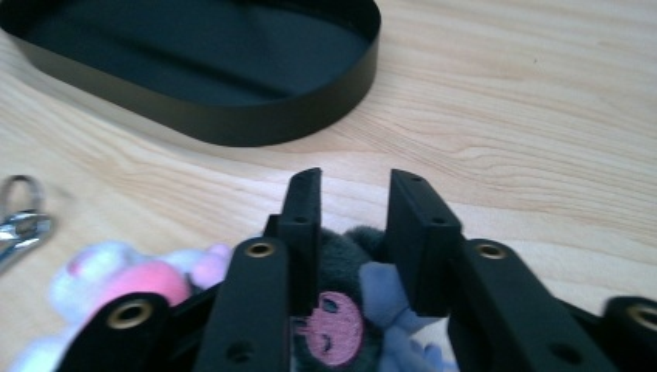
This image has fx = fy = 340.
Prompt: Tell me the distance from the camera to the spot at pixel (467,126).
[A] 12.6cm
[B] 8.4cm
[C] 18.9cm
[D] 28.4cm
Response: [C] 18.9cm

Prompt: Pick the farther one: the spot at pixel (637,132) or the spot at pixel (636,225).
[A] the spot at pixel (637,132)
[B] the spot at pixel (636,225)
Response: [A] the spot at pixel (637,132)

Prompt: Need depth of the spot at pixel (453,16) from the camera.
[A] 16.9cm
[B] 26.1cm
Response: [B] 26.1cm

Prompt: What's the camera depth reading for the spot at pixel (290,158)?
[A] 39.5cm
[B] 187.9cm
[C] 18.1cm
[D] 86.2cm
Response: [C] 18.1cm

Prompt: Can you tell how far the spot at pixel (479,296) is from the camera?
[A] 6.0cm
[B] 12.6cm
[C] 2.9cm
Response: [A] 6.0cm

Prompt: How far away from the viewer does the spot at pixel (341,199) sit?
[A] 47.1cm
[B] 16.4cm
[C] 23.3cm
[D] 33.1cm
Response: [B] 16.4cm

